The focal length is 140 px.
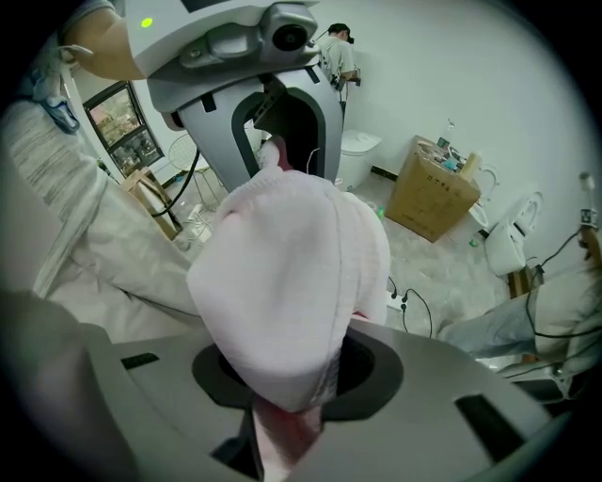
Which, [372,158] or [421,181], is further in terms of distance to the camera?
[372,158]

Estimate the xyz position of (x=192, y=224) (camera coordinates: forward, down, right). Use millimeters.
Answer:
(1291, -216, -1072)

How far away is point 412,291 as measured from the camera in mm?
862

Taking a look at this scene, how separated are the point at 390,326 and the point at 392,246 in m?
0.652

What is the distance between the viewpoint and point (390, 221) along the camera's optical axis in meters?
1.228

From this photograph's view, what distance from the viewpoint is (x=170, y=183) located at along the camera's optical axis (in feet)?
6.135

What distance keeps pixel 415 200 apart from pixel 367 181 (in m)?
0.805

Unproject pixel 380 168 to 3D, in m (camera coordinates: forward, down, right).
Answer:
(1.652, -1.051, 1.177)

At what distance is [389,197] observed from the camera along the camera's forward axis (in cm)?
144.0

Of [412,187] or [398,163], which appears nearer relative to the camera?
[412,187]

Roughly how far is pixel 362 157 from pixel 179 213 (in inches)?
81.77

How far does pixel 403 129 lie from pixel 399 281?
1.669m

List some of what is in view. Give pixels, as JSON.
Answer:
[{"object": "cloth", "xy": [293, 274]}]

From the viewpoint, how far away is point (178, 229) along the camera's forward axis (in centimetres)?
121.9

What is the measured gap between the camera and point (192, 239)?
3.901ft

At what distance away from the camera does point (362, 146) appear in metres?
1.122

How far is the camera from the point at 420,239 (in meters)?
1.104

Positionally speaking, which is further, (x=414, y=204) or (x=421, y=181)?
(x=414, y=204)
